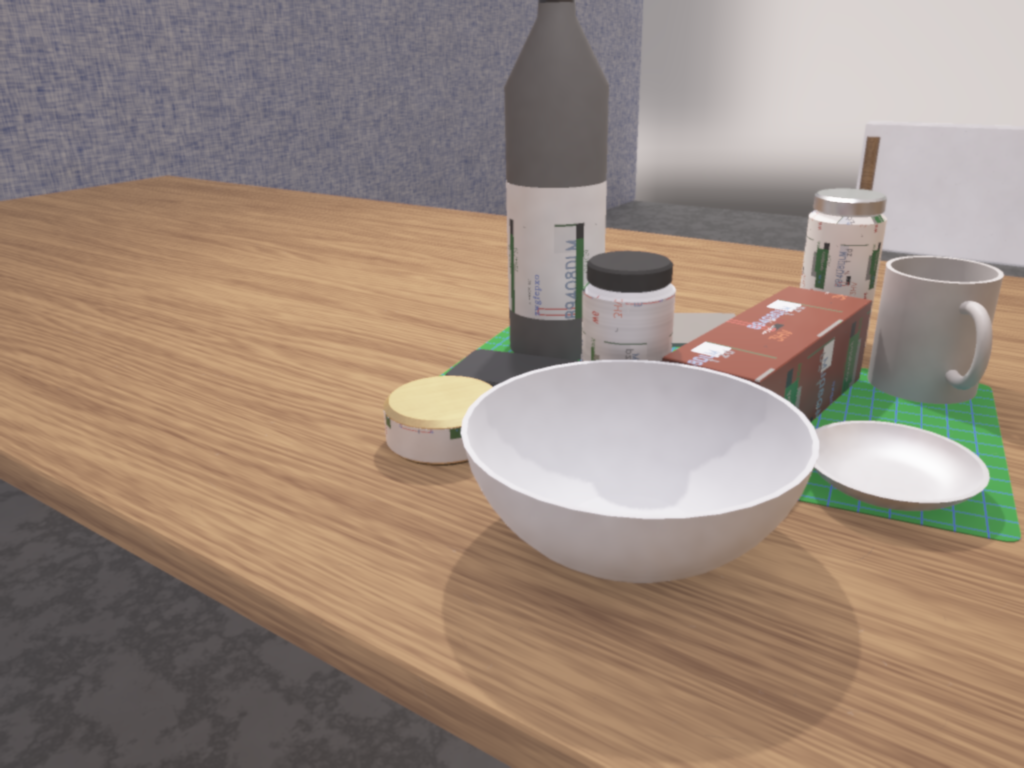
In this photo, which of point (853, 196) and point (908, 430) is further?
point (853, 196)

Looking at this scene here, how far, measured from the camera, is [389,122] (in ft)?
11.414

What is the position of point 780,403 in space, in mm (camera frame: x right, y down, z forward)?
(156, 11, 465)

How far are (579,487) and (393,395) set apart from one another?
0.156 m

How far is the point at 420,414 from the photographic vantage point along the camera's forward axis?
1.784ft

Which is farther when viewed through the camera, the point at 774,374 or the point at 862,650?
the point at 774,374

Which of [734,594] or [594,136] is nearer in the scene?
[734,594]

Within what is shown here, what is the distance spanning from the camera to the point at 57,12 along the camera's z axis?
7.590 feet

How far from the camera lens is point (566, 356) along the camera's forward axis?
720mm

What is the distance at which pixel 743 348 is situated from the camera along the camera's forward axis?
550 mm

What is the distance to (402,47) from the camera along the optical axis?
11.311 feet

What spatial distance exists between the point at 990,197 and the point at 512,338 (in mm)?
1369

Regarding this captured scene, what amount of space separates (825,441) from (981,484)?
9.6cm

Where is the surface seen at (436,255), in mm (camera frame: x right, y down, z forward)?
(-104, -177, 1099)

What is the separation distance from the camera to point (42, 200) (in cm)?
156.8

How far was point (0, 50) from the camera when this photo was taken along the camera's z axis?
2217 millimetres

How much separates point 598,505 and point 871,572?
0.156 m

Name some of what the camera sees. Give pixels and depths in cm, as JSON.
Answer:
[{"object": "bowl", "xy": [898, 465], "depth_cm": 52.9}, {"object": "jar", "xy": [845, 243], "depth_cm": 68.0}]
